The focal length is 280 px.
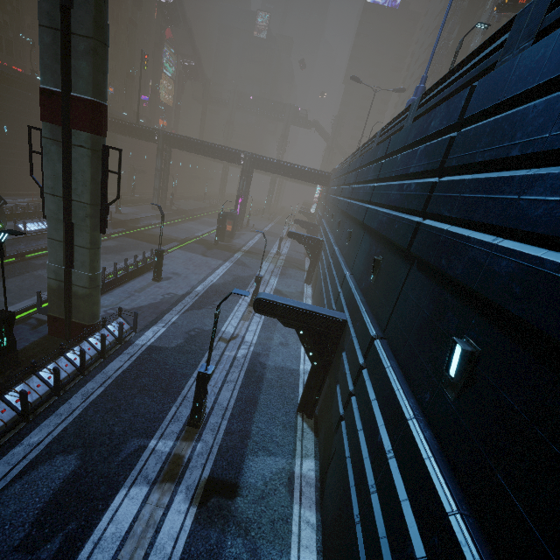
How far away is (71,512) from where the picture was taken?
286 inches

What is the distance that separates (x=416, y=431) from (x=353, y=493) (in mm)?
2938

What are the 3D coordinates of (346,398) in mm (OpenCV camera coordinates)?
(1987, 3566, 8422)

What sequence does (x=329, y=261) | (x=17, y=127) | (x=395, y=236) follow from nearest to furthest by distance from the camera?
(x=395, y=236) → (x=329, y=261) → (x=17, y=127)

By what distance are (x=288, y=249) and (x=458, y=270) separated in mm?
38261

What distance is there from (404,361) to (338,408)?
12.8 feet

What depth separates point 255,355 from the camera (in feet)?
50.8

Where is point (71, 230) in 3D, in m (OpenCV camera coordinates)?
(-8.52, -2.02, 11.43)

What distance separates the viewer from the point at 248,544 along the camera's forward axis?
24.6 feet

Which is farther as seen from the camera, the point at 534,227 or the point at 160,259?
the point at 160,259

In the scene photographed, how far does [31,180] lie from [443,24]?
48.3m

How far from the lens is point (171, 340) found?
14945 mm

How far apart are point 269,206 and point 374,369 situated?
247 feet

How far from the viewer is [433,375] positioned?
481 centimetres

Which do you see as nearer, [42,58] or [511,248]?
[511,248]

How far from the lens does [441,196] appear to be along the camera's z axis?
575 cm

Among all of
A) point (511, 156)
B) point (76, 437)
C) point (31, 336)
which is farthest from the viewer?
point (31, 336)

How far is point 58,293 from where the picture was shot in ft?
40.2

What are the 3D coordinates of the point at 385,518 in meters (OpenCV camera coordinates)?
(1.79, 4.04, 4.75)

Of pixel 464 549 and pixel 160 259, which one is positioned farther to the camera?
pixel 160 259

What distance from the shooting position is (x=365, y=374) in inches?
294

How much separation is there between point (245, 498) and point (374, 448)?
521 centimetres

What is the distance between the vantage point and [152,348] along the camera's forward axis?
551 inches
